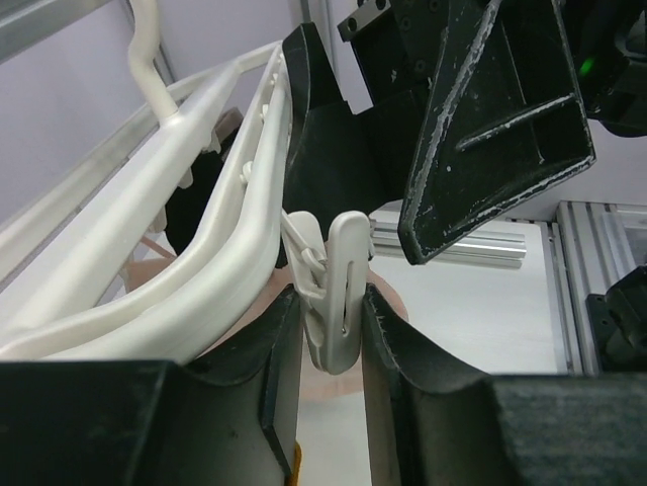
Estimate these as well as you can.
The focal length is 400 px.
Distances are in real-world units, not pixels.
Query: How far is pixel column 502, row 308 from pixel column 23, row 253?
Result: 58.1 cm
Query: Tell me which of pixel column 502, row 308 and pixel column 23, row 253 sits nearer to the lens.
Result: pixel column 23, row 253
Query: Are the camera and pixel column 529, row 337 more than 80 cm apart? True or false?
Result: false
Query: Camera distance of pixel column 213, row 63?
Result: 70.9 cm
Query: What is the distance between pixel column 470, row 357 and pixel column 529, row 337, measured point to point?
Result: 9.0 cm
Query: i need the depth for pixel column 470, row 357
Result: 53.9 cm
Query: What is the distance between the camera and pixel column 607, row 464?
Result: 2.9 cm
